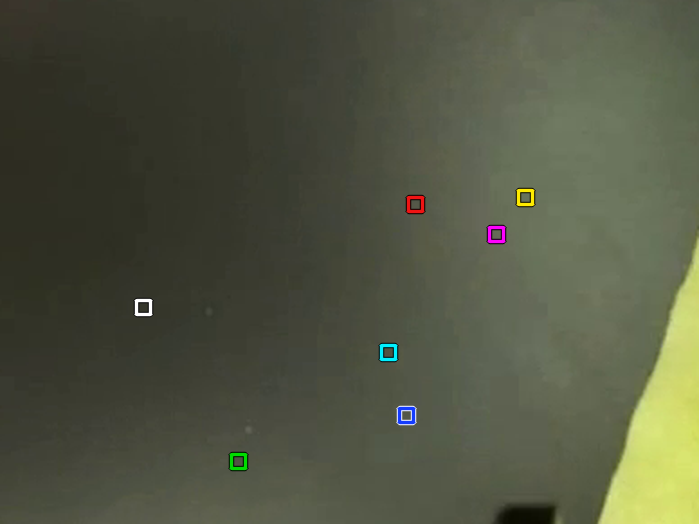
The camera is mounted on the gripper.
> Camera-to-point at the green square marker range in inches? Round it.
12
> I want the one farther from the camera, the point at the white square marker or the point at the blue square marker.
point at the white square marker
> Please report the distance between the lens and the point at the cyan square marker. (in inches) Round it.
11
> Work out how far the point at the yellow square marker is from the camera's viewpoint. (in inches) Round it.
9
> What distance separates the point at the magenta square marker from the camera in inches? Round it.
10
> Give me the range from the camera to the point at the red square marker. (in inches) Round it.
10
